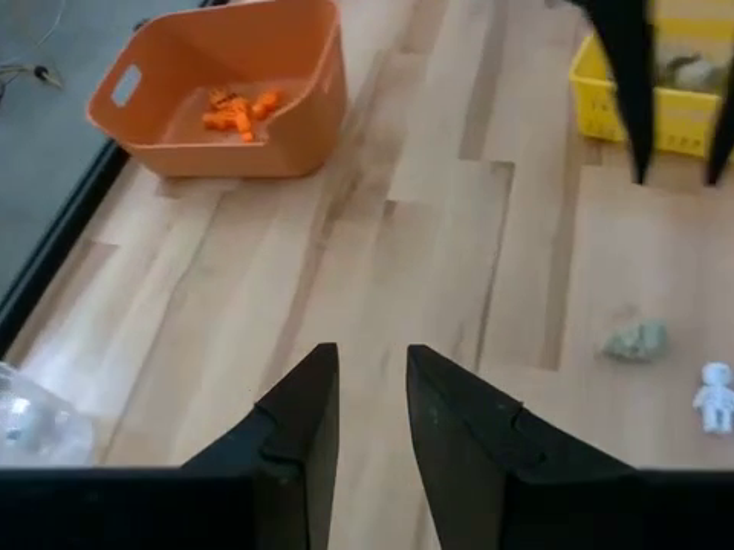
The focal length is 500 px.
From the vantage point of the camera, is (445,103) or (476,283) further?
(445,103)

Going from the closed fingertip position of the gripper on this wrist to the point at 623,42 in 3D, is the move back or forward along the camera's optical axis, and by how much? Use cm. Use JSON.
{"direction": "forward", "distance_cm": 5.2}

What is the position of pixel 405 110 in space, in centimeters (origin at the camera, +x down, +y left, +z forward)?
(-13.9, -3.2, 42.3)

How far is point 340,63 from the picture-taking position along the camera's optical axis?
396 mm

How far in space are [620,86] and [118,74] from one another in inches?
16.17

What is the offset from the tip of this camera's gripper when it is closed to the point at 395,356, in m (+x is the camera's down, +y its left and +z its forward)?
(0.031, -0.015, 0.201)

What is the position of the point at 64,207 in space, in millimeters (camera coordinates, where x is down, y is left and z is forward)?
(-62, 275, 429)

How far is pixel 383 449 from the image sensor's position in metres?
0.283

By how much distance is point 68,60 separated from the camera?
231.2cm

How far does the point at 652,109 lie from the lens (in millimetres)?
170

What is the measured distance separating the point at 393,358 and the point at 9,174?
7.464 ft

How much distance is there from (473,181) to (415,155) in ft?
0.176

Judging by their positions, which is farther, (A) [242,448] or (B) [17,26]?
(B) [17,26]

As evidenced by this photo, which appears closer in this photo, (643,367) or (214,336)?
(643,367)

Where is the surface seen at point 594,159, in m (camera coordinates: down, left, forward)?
(-0.080, -0.157, 0.357)

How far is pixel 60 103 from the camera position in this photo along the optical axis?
7.015 feet

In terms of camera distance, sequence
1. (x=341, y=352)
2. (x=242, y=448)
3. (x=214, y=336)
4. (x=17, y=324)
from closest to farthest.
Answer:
(x=242, y=448) < (x=341, y=352) < (x=214, y=336) < (x=17, y=324)

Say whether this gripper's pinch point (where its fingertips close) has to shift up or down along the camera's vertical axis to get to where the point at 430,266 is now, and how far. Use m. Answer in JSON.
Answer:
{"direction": "up", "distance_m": 0.026}

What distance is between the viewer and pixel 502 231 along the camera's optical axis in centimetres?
34.3

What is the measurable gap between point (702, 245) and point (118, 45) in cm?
262.8

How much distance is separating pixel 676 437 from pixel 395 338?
15.5 cm

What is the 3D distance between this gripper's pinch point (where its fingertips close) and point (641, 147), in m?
0.128

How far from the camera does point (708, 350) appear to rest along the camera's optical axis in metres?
0.278

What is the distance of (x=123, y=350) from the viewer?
0.355 metres

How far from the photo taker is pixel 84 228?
0.432 m

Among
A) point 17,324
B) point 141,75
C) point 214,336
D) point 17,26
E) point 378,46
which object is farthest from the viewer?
point 17,26

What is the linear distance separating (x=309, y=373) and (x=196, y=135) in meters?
0.430
